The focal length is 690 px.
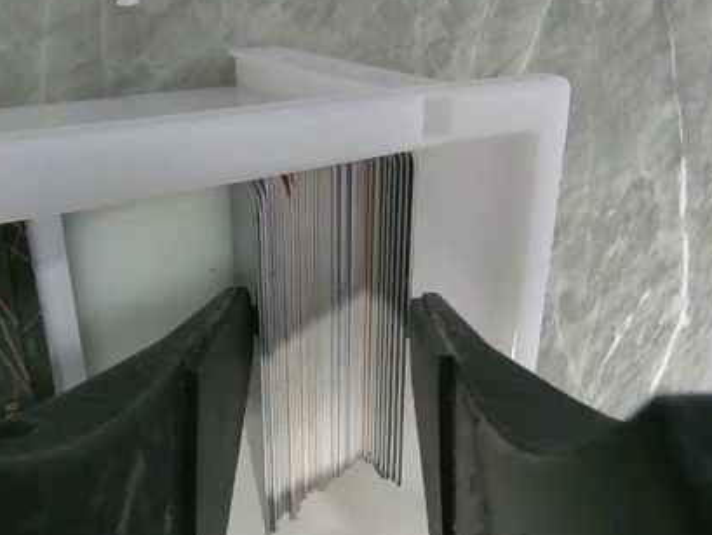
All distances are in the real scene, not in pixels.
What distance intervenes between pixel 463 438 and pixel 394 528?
10.3cm

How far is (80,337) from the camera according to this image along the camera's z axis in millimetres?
175

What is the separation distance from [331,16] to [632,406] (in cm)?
27.4

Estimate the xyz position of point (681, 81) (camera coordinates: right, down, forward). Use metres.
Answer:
(0.141, -0.080, 0.289)

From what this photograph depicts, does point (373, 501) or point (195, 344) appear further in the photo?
point (373, 501)

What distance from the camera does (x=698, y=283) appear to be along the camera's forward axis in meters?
0.359

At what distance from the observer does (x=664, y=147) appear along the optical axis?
298 millimetres

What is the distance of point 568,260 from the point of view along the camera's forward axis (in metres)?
0.287

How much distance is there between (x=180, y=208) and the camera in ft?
0.581

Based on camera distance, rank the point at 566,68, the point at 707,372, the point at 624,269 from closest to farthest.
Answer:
the point at 566,68 < the point at 624,269 < the point at 707,372

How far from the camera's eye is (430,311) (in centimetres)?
12.8

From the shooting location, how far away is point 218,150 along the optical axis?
0.102m

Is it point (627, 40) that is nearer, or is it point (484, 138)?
point (484, 138)

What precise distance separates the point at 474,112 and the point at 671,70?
0.199 metres

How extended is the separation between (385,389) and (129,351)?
7.0 cm

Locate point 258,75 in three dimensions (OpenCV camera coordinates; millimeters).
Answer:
(-24, -47, 167)

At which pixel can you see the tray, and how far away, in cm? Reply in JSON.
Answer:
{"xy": [223, 131], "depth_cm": 10.1}

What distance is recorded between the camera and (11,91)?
150 mm
